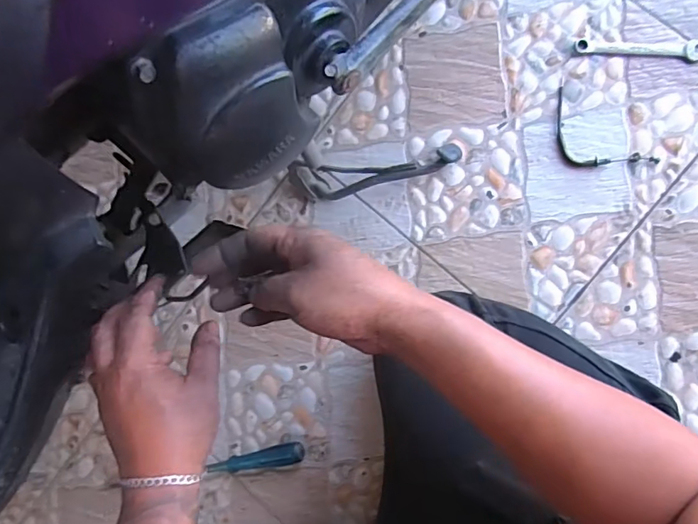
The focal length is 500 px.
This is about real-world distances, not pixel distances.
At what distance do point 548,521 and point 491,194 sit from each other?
0.39 metres

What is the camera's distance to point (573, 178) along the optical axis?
58.5 centimetres

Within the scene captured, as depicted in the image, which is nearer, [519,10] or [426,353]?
[426,353]

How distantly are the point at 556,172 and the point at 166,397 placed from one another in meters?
0.49

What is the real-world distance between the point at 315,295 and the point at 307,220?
39.1 centimetres

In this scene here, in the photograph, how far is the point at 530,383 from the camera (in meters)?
0.29

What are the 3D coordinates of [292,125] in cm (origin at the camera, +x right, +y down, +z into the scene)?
(-3.7, -9.7, 37.7)

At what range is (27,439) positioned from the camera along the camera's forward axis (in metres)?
0.48

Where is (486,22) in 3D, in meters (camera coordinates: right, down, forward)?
(0.182, -0.309, 0.637)

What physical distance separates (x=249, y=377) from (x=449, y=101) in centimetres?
45.7

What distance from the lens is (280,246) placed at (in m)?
0.36

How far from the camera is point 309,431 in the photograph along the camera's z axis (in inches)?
26.75

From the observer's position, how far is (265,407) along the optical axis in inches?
27.68

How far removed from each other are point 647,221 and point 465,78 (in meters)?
0.29

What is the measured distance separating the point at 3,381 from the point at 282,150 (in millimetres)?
295

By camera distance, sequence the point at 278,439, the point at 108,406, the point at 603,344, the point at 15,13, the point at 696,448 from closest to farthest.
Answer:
the point at 15,13, the point at 696,448, the point at 108,406, the point at 603,344, the point at 278,439

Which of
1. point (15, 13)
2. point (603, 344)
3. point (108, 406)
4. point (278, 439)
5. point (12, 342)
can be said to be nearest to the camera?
point (15, 13)

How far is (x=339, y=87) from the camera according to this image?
14.79 inches

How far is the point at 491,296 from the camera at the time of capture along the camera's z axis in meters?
0.61

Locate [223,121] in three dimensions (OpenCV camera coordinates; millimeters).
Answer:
(-76, -89, 343)

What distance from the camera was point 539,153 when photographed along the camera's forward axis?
600mm

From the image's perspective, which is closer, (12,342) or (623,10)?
(12,342)

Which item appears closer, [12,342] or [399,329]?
[399,329]
